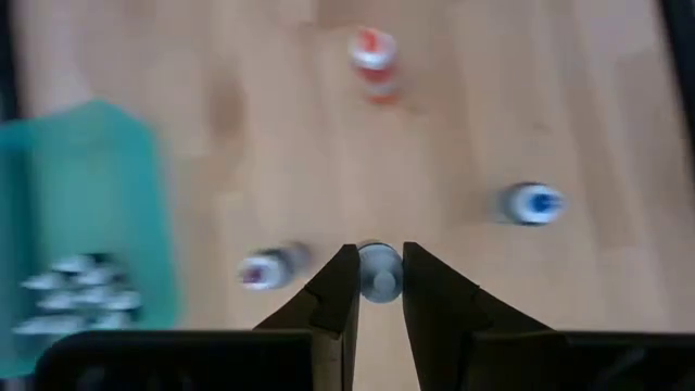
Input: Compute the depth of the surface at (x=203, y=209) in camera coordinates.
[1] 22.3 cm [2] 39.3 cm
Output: [2] 39.3 cm
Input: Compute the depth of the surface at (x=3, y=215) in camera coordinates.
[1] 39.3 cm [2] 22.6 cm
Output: [1] 39.3 cm
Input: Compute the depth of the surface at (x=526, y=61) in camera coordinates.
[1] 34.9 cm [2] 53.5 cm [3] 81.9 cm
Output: [1] 34.9 cm
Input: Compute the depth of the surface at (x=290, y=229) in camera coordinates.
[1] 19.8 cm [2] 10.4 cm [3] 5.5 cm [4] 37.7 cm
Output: [4] 37.7 cm
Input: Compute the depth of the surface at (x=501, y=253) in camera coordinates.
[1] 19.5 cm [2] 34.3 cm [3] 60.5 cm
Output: [2] 34.3 cm
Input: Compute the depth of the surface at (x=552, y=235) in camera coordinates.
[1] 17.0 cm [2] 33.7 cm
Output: [2] 33.7 cm
